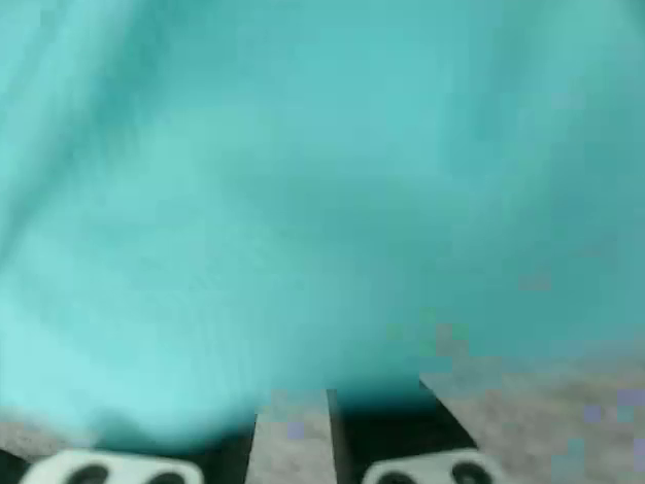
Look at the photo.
What distance separates pixel column 352, row 438 from the camera? No need to be exact.
9 centimetres
I'd like the distance from the camera to pixel column 363, row 470. No need to be exact.
8 centimetres
How much distance separates the camera from pixel column 517, row 407? No need to be exact.
16 centimetres
How far does pixel column 281, row 418 lie from the point of view of this shot? No need to be exact.
18 centimetres
Is pixel column 189, row 459 nearer to the camera than pixel column 261, row 460, or the other way round?
Pixel column 189, row 459
How far does the camera sit from pixel column 392, row 410? No need to be exact.
9 centimetres
I want to know how far pixel column 189, row 459 is from pixel column 281, row 418. No need to be exact.
11 centimetres
